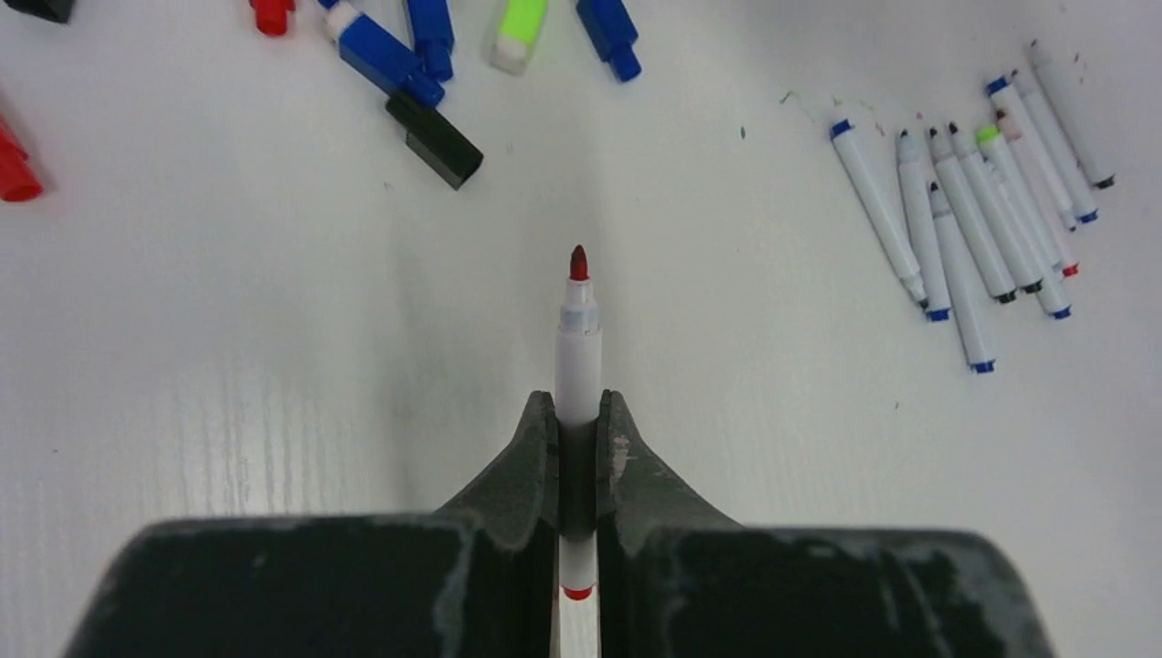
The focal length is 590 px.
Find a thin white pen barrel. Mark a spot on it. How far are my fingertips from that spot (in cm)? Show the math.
Where the fingertips would meet: pixel (583, 405), depth ≈ 14.9 cm
Thin white pen barrel: pixel (1074, 117), depth ≈ 30.1 cm
Ahead = object depth - fingertip depth = 30.1 - 14.9 = 15.2 cm
Right of the fingertips ≈ 25.1 cm
Down from the fingertips ≈ -12.8 cm
Distance = √(ahead² + right² + down²) = √(15.2² + 25.1² + (-12.8)²) = 32.0 cm
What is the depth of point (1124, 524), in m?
0.28
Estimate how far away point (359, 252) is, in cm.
18.3
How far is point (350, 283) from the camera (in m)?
0.18
